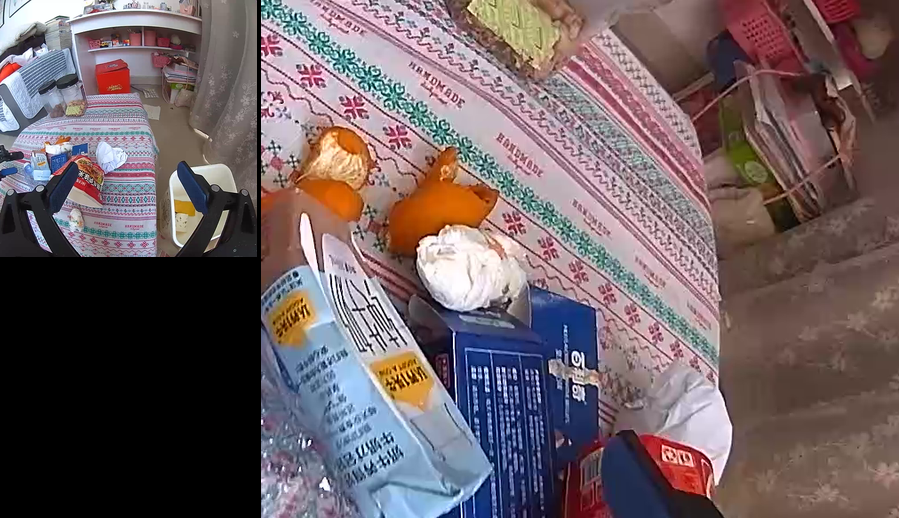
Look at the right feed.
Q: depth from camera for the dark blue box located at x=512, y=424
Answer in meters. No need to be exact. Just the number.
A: 0.22
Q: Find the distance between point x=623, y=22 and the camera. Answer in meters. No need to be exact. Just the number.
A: 1.24
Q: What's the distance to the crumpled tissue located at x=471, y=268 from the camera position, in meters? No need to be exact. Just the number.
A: 0.23
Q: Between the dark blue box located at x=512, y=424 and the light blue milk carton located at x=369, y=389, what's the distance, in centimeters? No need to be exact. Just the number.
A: 8
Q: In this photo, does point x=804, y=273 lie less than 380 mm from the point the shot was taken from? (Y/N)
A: N
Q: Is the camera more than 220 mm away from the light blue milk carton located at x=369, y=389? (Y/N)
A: N
